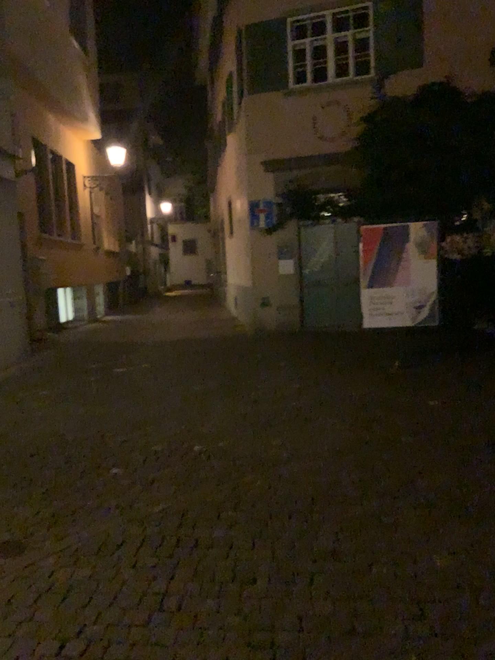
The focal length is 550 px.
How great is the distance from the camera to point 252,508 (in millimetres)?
3400

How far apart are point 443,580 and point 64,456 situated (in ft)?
9.28

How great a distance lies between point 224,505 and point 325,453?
46.6 inches

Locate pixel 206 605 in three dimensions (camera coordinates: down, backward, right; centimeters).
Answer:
(125, -244, -18)

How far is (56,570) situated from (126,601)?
0.47 meters

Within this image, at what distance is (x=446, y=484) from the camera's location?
3.76 meters

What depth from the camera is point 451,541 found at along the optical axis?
3016mm

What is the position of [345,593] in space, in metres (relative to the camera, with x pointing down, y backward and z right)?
(1.25, -2.55, 0.46)

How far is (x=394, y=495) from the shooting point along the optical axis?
141 inches

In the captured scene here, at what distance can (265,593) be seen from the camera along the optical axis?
2.54 meters

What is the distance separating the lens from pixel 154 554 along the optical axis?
113 inches

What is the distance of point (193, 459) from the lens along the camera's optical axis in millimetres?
4227

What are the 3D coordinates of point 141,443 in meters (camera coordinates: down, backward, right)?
(0.99, -4.55, -0.86)

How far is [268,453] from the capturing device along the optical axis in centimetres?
434

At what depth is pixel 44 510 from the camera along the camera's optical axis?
337 centimetres
